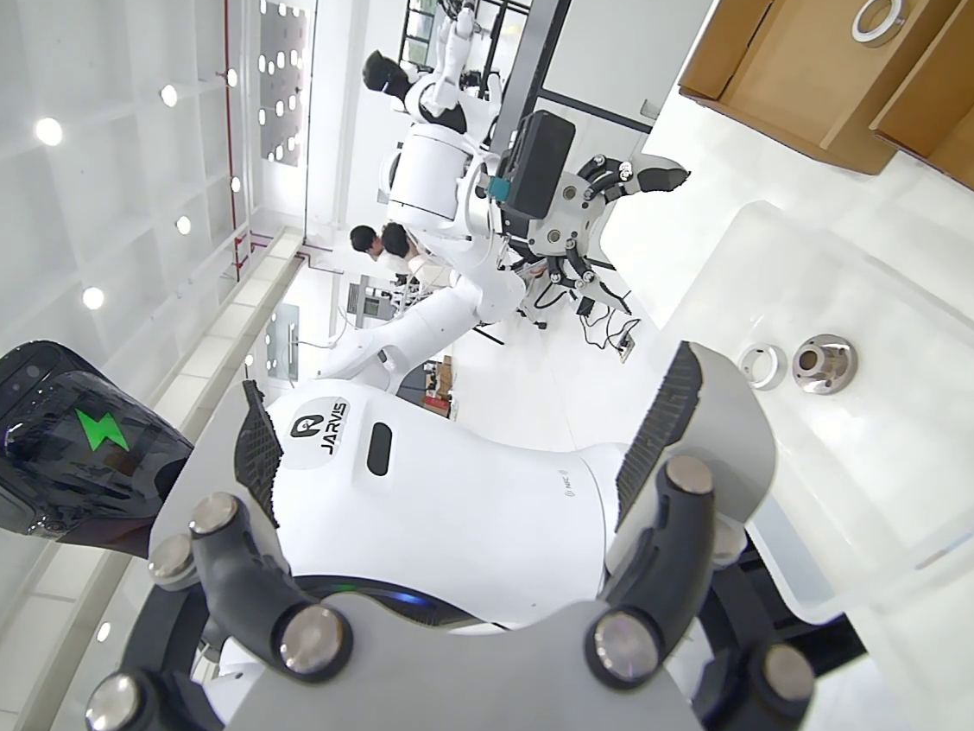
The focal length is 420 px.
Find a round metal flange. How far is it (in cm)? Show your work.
Position in the image: (823, 364)
Endpoints: (824, 334), (824, 395)
Span in the image = 395 - 334 = 61 px
Actual span: about 5.5 cm
Depth = focal length * actual span / span in the image = 420 * 5.5 / 61 = 37.9 cm
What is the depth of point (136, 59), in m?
3.36
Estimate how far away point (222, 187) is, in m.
5.01
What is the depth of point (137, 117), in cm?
352.6
